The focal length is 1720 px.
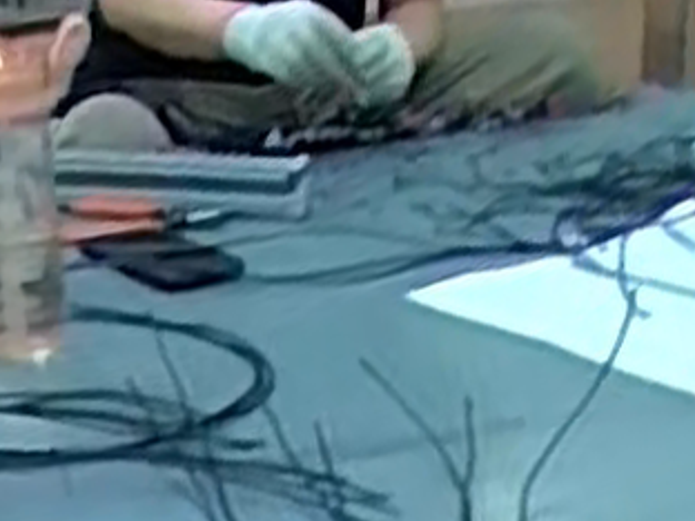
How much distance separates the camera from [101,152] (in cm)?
182.5

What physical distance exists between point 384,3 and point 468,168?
0.604 metres

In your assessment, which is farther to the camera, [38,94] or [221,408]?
[38,94]

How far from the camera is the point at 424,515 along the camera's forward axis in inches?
37.95

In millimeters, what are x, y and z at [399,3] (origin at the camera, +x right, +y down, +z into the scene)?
(74, -367, 2506)

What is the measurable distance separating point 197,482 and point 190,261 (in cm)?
53.4

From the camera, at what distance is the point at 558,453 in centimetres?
102.7

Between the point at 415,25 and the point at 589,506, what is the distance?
1.667 metres

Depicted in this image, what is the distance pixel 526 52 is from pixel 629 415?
4.026ft

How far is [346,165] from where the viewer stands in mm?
1959

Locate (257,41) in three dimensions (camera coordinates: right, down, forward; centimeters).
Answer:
(-10.4, -25.2, 200.0)

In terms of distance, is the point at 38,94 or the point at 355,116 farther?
the point at 355,116

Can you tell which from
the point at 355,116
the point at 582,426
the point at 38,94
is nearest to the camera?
the point at 582,426

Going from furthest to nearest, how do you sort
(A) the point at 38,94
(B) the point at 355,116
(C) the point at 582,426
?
(B) the point at 355,116, (A) the point at 38,94, (C) the point at 582,426

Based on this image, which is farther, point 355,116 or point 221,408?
point 355,116

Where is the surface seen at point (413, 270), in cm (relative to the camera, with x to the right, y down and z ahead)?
(5.7, 0.9, 151.3)

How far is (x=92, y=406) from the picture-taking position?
1056mm

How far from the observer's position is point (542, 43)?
7.367 feet

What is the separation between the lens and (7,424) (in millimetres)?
995

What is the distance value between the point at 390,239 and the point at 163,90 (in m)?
0.739

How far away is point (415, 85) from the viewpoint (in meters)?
2.089

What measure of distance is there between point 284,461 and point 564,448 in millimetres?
167

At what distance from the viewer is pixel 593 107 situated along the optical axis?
220.7 centimetres
